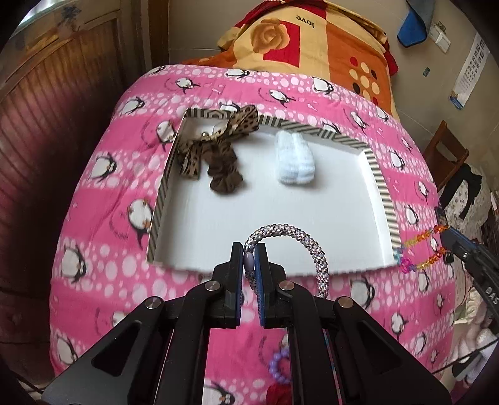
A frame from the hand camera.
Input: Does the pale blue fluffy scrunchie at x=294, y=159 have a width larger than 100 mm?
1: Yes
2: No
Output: 2: No
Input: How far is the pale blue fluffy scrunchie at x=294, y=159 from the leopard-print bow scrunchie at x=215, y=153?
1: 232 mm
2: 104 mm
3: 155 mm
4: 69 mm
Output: 2: 104 mm
